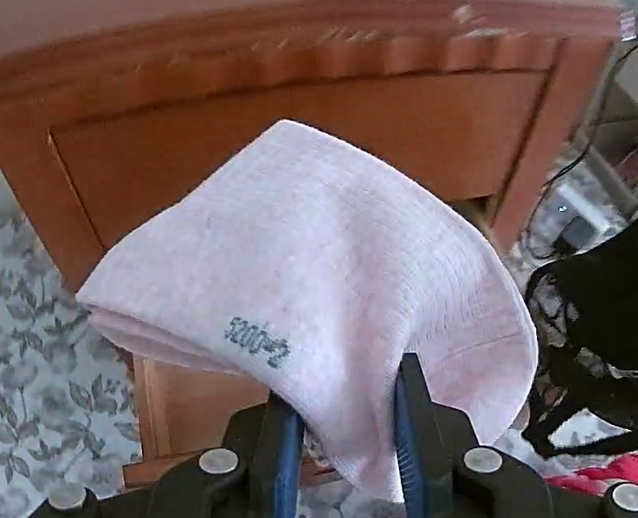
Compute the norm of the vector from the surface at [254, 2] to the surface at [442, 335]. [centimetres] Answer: about 20.5 centimetres
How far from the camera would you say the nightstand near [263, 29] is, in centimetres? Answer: about 25.8 centimetres
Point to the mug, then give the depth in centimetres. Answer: not in view
